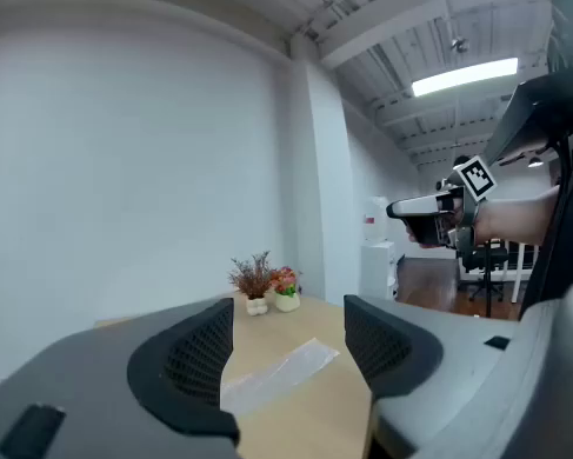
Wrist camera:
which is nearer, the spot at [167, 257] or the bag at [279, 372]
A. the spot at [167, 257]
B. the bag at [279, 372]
B
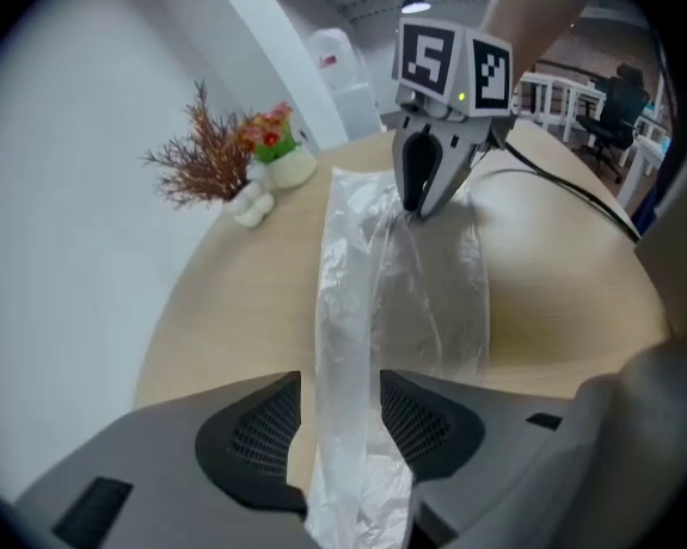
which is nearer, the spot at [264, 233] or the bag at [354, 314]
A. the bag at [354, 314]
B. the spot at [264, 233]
A
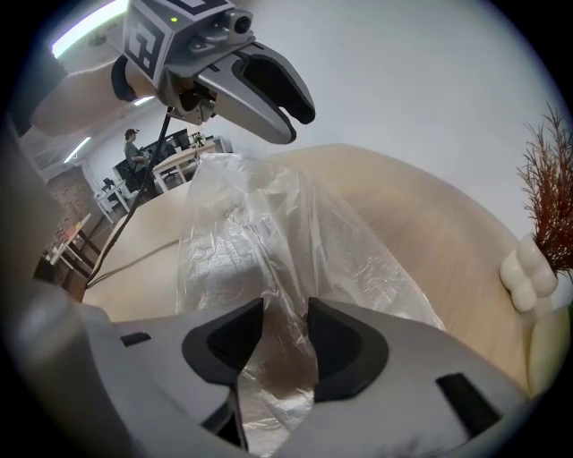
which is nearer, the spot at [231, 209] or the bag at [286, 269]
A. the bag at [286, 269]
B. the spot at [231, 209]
A
